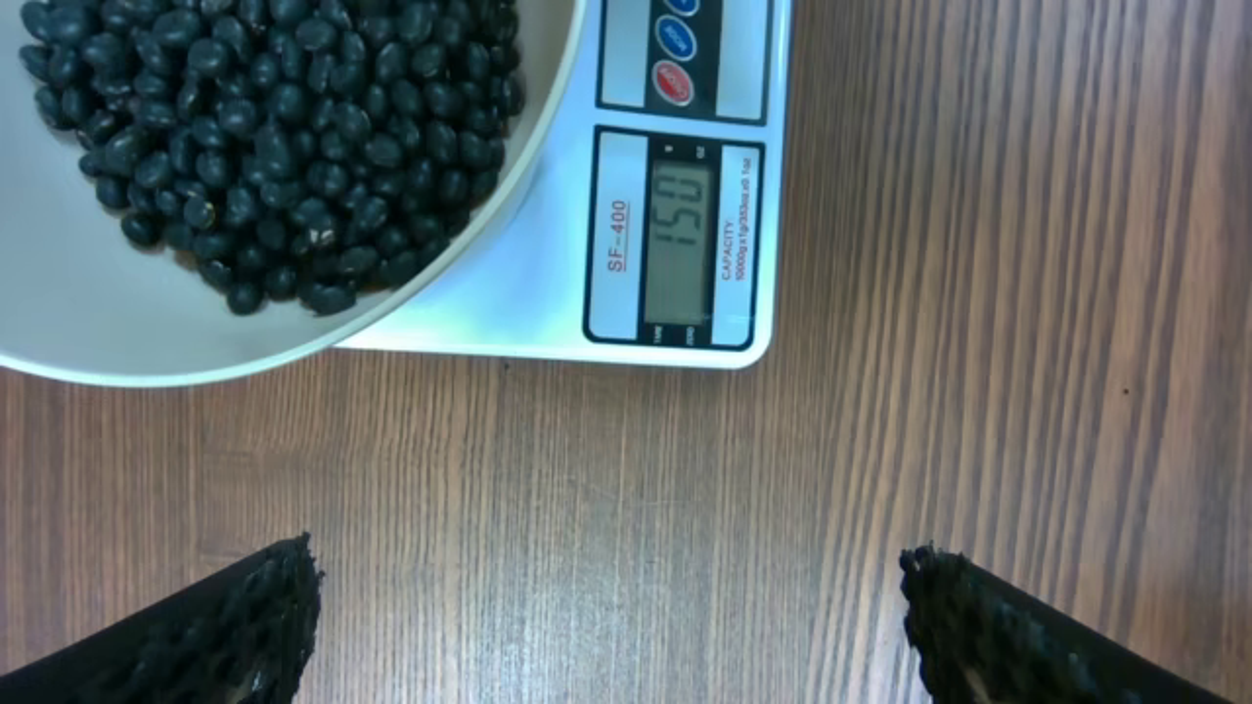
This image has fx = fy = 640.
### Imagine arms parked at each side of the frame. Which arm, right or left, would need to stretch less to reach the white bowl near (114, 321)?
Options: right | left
left

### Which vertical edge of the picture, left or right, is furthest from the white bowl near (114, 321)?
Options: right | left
right

